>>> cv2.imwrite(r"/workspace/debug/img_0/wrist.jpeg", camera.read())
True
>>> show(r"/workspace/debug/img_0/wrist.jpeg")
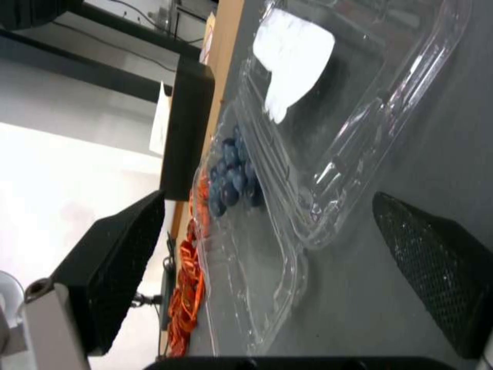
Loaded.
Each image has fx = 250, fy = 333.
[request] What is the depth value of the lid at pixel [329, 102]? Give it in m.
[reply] 0.162 metres
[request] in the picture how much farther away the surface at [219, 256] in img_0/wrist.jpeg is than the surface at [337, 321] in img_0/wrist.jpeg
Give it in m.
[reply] 0.201 metres
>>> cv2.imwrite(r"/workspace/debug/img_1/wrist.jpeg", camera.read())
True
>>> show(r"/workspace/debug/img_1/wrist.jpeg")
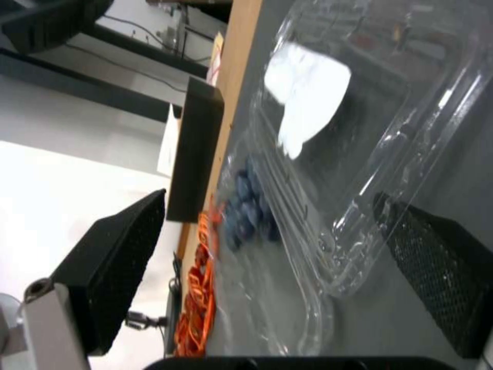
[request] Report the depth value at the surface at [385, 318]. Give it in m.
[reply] 0.121 metres
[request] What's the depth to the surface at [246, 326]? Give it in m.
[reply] 0.271 metres
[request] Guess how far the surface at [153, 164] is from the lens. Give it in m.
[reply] 0.716 metres
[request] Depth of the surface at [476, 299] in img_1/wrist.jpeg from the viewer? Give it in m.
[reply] 0.070 metres
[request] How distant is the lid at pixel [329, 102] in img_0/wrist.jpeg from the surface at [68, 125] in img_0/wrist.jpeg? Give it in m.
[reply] 0.714 metres
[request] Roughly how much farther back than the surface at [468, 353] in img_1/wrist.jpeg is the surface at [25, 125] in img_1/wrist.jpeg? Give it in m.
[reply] 0.547 metres
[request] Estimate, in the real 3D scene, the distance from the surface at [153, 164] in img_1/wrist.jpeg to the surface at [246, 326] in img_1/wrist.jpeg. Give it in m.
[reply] 0.545 metres
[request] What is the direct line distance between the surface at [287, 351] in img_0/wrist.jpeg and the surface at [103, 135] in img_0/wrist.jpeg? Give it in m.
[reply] 0.679 metres
